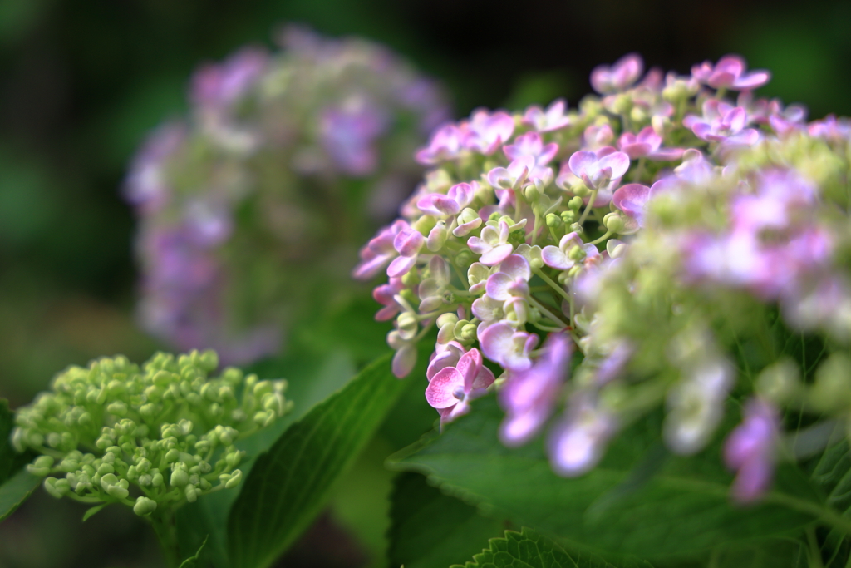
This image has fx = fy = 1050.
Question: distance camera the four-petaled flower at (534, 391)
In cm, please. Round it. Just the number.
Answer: 21

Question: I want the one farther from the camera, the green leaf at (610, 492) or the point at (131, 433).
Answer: point at (131, 433)

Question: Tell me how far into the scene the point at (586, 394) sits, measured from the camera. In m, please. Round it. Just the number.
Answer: 0.21

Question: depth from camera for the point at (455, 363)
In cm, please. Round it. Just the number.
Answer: 27

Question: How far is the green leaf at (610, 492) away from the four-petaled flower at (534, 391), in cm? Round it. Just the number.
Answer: 3

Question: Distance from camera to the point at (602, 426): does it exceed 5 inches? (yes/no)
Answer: Yes.

